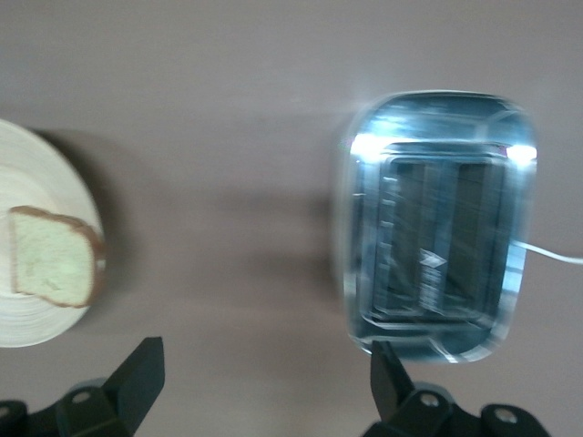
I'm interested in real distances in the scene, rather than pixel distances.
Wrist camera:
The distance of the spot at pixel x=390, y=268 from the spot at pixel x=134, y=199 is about 14.4 in.
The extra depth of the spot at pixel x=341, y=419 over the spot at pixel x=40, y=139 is 4.3 in.
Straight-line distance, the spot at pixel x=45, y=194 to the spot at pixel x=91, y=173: 2.5 in.
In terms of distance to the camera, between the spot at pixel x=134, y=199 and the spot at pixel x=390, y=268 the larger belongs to the spot at pixel x=134, y=199.
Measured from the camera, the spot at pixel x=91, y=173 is 19.4 in away.
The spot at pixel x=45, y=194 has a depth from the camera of 18.5 in.
